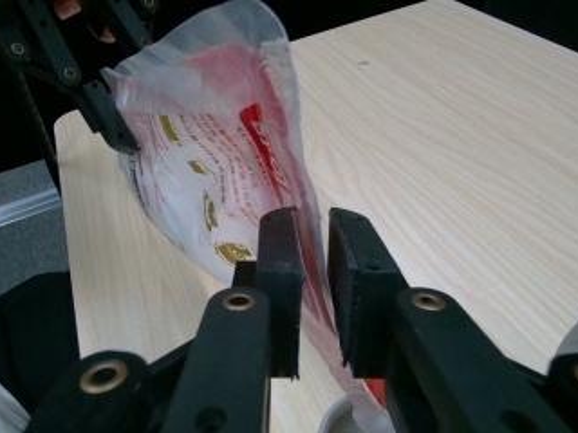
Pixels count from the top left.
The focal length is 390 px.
In this image, the depth of the spot at 100,304 is roughly 292 mm.
The spot at 83,322 appears at a camera distance of 283 mm.
The spot at 83,322 and the spot at 544,219 are 362 mm apart.
The z-distance from the camera to the spot at 562,305 is 265 mm.
The distance between the lens and the spot at 544,219 is 313 mm.
The photo places the spot at 336,98 at a depth of 445 mm.
